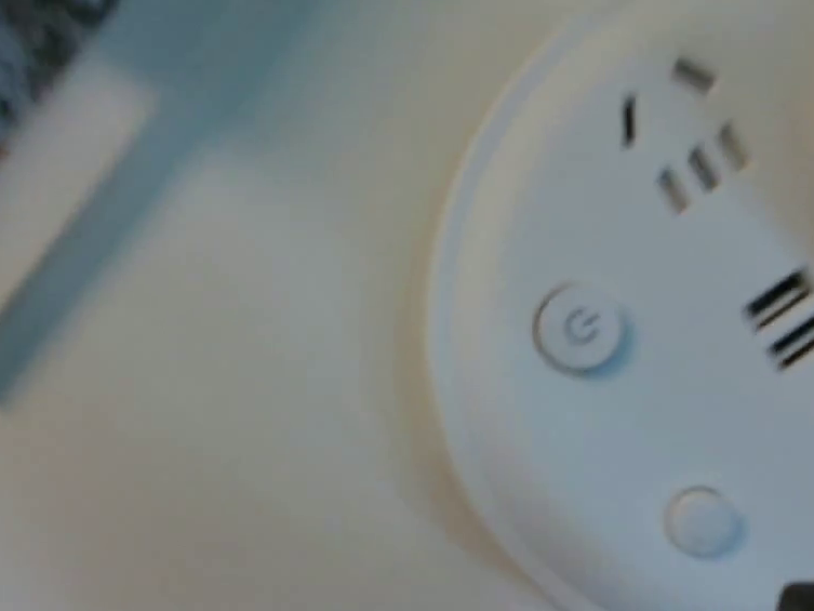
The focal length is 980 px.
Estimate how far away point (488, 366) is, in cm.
17.4
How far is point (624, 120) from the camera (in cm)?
17.0
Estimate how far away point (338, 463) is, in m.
0.20
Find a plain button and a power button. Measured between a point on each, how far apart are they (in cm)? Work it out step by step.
Plain button: pixel (704, 521), depth ≈ 17.8 cm
Power button: pixel (581, 327), depth ≈ 17.1 cm
Offset across the image ≈ 4.2 cm
Depth offset = 17.8 - 17.1 = 0.7 cm
Distance = sqrt(offset across the image^2 + depth offset^2) = sqrt(4.2^2 + 0.7^2) = 4.3 cm
